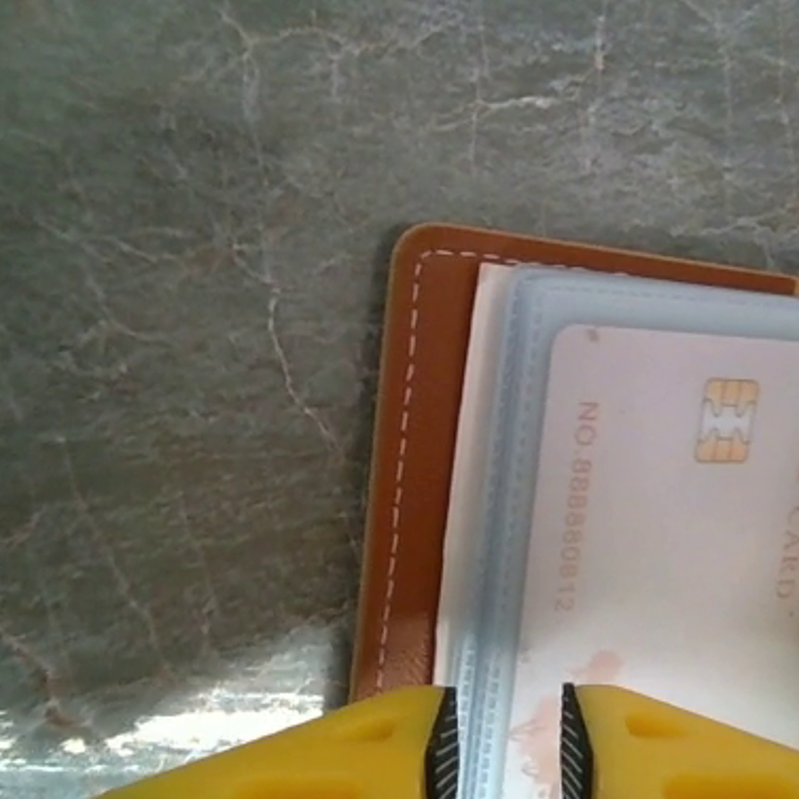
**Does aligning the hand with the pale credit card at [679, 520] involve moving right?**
Yes.

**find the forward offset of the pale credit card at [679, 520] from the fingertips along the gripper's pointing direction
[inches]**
About 1.0in.

